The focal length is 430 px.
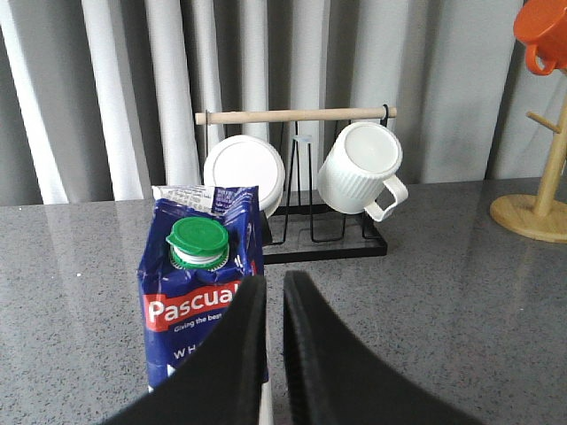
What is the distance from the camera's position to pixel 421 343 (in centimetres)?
42.5

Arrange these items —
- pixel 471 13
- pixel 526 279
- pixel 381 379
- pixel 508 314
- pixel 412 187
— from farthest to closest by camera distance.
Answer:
pixel 412 187 → pixel 471 13 → pixel 526 279 → pixel 508 314 → pixel 381 379

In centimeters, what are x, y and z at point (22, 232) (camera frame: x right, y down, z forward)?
(-36.5, 5.5, 61.3)

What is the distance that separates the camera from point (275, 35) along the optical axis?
2.136ft

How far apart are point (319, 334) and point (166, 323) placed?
0.161 m

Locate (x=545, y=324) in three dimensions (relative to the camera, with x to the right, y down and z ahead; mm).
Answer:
(269, 135, 450)

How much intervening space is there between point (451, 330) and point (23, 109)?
24.75 inches

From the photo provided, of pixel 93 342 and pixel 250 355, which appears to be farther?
pixel 93 342

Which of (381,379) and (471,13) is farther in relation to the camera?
(471,13)

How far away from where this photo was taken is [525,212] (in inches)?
25.58

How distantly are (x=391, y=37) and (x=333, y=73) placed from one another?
10.2 cm

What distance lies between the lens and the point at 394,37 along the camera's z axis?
637 mm

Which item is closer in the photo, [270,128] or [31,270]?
[31,270]

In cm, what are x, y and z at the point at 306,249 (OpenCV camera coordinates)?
(3.0, 7.4, 57.2)

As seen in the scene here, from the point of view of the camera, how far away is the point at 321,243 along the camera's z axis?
1.917 ft

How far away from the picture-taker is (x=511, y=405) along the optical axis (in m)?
0.362

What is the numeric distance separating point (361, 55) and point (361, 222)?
0.257 metres

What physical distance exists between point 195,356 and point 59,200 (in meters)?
0.705

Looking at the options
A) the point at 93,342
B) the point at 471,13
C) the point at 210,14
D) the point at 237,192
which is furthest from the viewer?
the point at 471,13

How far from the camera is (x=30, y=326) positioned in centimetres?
44.5

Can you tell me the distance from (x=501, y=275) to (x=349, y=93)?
35.5 cm

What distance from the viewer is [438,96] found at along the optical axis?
725 millimetres

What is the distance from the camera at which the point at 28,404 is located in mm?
362
